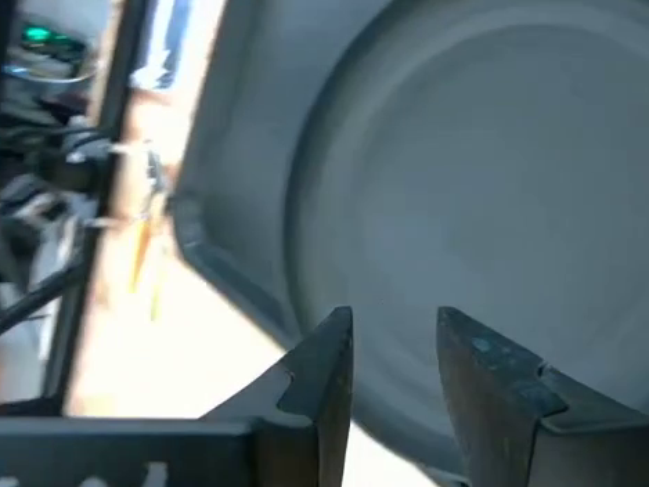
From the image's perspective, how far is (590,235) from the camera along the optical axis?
19.4 cm

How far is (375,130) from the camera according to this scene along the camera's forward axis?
0.30 metres

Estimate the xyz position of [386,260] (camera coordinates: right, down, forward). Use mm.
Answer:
(39, 11, 278)

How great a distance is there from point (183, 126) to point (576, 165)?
417 mm

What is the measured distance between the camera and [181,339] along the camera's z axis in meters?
0.46

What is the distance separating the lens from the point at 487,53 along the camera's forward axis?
0.24 metres

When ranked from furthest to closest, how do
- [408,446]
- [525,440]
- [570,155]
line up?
[408,446], [570,155], [525,440]

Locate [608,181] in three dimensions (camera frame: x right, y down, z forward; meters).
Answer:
(0.127, -0.028, 0.191)

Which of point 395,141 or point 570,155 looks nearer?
point 570,155

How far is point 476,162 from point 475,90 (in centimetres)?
4.2

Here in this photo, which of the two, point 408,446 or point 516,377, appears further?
point 408,446

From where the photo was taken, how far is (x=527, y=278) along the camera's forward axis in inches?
8.37

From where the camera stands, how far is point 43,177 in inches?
23.95

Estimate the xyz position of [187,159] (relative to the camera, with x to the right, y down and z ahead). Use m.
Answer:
(-0.134, -0.082, 0.453)

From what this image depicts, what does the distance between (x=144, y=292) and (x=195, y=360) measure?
0.464 ft

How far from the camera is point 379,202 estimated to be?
0.29 meters

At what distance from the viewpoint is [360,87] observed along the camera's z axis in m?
0.30

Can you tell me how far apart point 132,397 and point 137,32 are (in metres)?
0.47

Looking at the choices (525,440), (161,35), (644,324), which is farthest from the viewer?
(161,35)

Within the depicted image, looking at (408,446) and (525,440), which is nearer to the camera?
(525,440)

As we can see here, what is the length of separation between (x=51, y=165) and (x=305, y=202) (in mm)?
459

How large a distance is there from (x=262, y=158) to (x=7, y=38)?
0.82m

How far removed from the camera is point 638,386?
0.17 metres
